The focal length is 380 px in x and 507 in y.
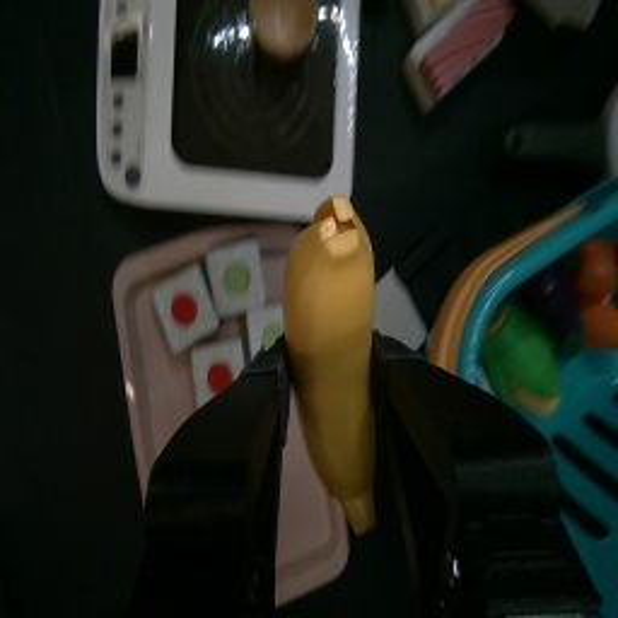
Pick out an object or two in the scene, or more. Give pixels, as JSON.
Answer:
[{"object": "yellow banana", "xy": [336, 339]}]

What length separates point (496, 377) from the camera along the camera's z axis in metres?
0.298

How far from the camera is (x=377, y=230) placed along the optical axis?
30.9 centimetres

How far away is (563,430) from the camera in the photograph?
0.320m

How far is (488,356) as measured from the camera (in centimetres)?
29.8

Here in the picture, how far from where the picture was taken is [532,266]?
19.4 cm

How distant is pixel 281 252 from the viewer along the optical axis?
29.3 centimetres
